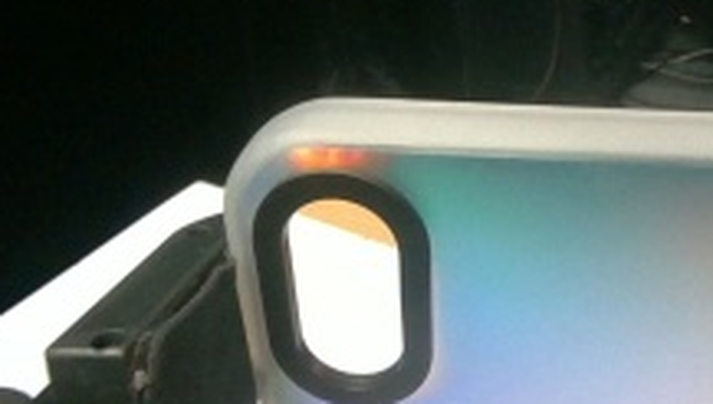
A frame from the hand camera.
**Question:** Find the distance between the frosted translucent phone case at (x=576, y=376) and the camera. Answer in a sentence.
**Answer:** The frosted translucent phone case at (x=576, y=376) lies at roughly 7.8 centimetres from the camera.

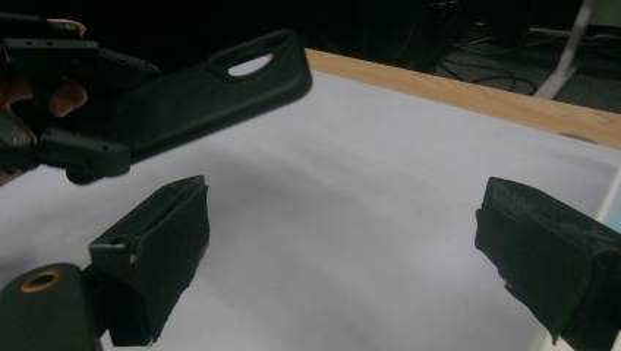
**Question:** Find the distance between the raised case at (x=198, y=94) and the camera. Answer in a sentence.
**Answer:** The raised case at (x=198, y=94) lies at roughly 19.6 centimetres from the camera.

